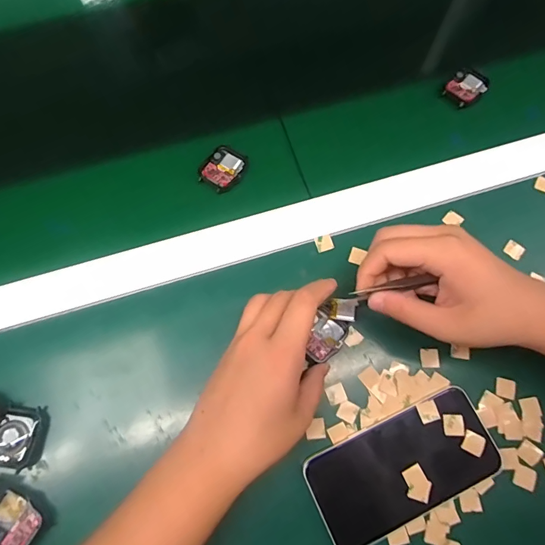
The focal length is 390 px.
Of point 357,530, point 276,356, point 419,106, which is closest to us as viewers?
point 276,356

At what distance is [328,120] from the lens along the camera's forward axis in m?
0.676

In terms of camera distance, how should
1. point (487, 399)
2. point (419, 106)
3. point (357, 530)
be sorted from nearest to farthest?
point (357, 530)
point (487, 399)
point (419, 106)

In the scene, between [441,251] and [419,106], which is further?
[419,106]

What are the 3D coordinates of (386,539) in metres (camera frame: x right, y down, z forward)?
(0.086, 0.203, 0.294)

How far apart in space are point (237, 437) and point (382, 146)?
56.2 cm

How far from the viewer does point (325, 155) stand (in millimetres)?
705

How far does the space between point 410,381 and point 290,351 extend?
5.06 inches

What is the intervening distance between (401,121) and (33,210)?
0.530 m

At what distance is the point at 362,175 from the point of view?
2.293ft

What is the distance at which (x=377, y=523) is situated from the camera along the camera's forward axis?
0.944ft

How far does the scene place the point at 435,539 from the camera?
29.4 cm

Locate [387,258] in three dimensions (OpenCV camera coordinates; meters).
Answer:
(0.083, -0.010, 0.283)

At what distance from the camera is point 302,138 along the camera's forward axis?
703 mm

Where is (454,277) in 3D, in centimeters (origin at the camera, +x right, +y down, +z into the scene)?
(12.2, 0.3, 26.4)

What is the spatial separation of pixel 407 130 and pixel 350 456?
0.510m

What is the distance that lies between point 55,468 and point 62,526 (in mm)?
43

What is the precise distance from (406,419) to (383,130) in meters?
0.488

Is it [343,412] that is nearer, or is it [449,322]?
[449,322]

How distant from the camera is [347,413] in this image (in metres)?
0.318

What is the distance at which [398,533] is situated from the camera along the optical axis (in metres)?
0.295

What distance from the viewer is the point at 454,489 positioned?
298 millimetres

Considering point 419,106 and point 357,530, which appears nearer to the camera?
point 357,530
